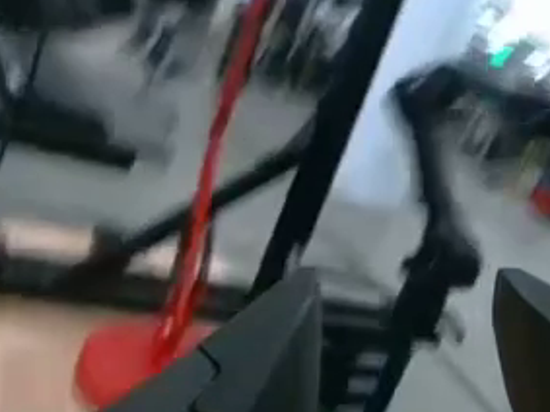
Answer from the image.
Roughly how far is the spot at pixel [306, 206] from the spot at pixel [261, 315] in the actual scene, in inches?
About 24.7in apart.
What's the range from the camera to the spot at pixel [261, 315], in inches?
Maybe 3.4in.
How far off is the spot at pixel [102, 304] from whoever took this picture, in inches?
Maybe 30.8in.
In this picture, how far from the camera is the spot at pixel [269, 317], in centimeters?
8.5cm, roughly.
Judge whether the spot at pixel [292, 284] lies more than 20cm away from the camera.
Nope.
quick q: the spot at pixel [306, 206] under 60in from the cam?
Yep.
